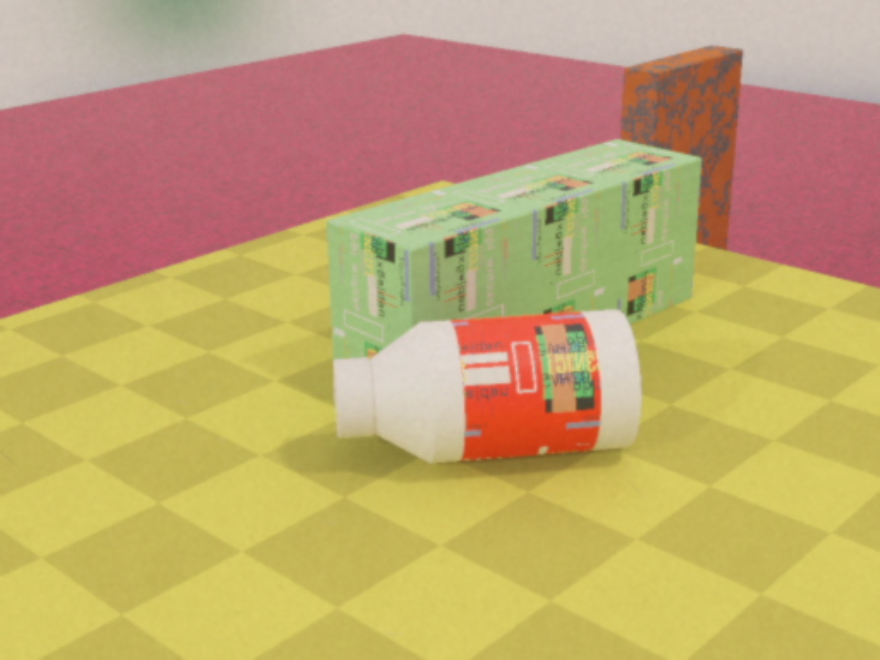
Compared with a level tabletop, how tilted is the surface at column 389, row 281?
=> about 90 deg
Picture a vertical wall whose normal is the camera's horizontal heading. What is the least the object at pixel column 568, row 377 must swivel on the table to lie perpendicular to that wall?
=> about 82 deg
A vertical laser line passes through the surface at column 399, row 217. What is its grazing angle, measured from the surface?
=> about 90 deg
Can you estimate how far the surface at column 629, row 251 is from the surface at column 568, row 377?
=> about 14.9 cm
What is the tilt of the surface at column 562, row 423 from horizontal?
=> about 82 deg
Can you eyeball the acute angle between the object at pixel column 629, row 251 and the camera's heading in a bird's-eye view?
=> about 47 deg
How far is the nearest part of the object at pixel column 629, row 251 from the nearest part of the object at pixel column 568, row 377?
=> about 0.5 cm
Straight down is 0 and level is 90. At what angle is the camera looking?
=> about 67 deg
